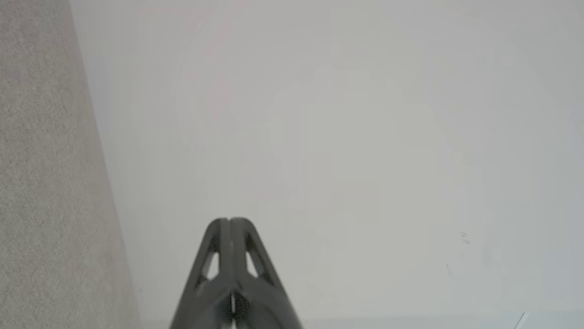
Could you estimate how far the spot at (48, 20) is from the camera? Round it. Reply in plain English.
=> Relative to the camera, the spot at (48, 20) sits at a depth of 24 cm.
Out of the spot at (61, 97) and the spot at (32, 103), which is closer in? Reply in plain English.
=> Comparing the spot at (61, 97) and the spot at (32, 103), the smaller distance from the camera belongs to the spot at (32, 103).
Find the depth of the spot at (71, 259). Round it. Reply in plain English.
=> Along the camera's viewing axis, the spot at (71, 259) is 26 cm out.
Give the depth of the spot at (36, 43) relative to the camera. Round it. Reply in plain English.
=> From the look of it, the spot at (36, 43) is 23 cm from the camera.
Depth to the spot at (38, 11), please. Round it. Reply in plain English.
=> In camera coordinates, the spot at (38, 11) has a depth of 23 cm.
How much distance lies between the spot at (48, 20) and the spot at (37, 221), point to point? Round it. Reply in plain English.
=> In the real scene, the spot at (48, 20) and the spot at (37, 221) are separated by 14 cm, point to point.
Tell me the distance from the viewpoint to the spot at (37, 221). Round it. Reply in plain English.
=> The spot at (37, 221) is at a depth of 22 cm.
